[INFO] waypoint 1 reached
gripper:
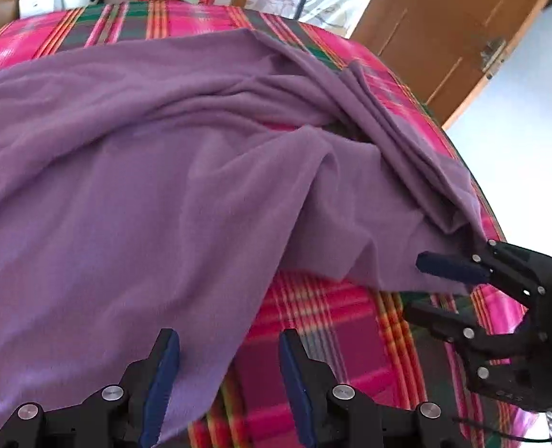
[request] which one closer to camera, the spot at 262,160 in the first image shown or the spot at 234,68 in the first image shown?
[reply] the spot at 262,160 in the first image shown
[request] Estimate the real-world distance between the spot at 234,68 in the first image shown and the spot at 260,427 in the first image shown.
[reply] 11.6 inches
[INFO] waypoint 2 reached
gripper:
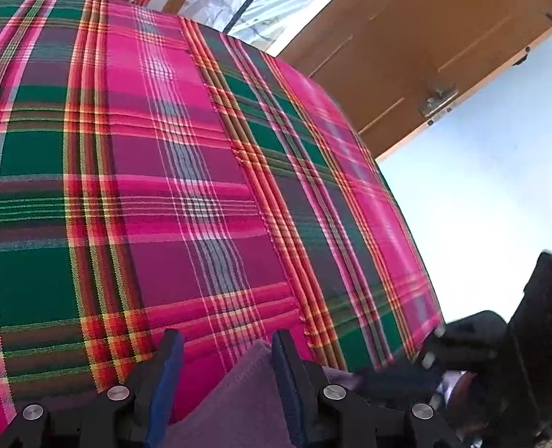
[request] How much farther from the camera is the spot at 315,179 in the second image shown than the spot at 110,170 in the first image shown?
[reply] 5.4 inches
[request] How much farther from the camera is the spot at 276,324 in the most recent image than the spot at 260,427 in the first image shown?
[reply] 1.9 inches
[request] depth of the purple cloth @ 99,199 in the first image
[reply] 5.7 inches
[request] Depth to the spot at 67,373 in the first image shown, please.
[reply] 3.6 inches
